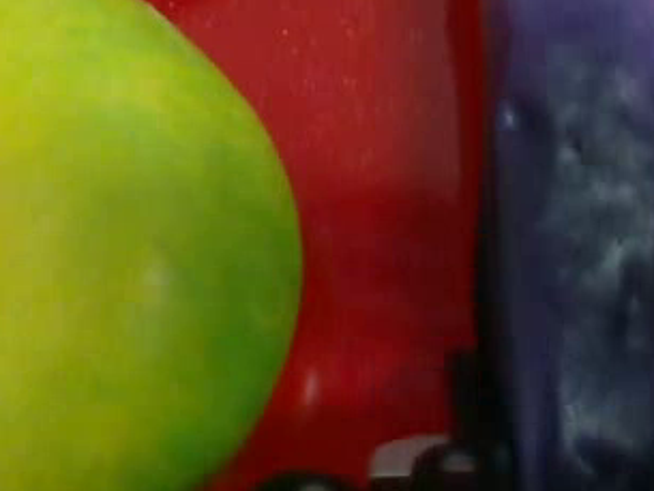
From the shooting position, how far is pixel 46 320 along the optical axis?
14.6 centimetres

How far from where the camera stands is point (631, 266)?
156mm

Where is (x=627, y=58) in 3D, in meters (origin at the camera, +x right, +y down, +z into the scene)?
(0.038, -0.023, 0.162)

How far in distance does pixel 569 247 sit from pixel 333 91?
0.056 metres

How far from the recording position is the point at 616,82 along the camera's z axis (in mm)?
161

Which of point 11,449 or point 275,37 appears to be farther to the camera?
point 275,37

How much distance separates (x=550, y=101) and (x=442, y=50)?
0.041 meters

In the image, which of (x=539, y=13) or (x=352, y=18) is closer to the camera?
(x=539, y=13)

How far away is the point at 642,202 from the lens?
0.157 meters

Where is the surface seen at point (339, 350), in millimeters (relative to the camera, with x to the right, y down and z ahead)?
(2, 16, 192)

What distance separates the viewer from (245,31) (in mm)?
201

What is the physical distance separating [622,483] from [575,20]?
0.058m

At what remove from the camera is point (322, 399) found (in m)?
0.191

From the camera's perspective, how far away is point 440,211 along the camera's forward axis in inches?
7.69

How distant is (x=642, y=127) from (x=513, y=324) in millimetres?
29

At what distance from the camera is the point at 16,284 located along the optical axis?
14.6 centimetres

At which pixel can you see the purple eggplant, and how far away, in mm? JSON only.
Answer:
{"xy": [590, 247], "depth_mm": 156}
